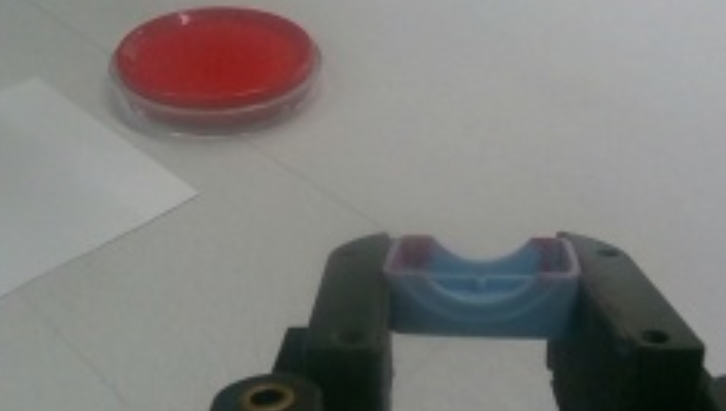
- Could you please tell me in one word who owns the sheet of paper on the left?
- Unknown
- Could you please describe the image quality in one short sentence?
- The image is somewhat soft and grainy, with fairly even, muted lighting.
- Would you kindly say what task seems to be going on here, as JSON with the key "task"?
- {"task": "holding or moving a small translucent plastic item with a gripper"}
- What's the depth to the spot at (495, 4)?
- It's 13.8 inches away.
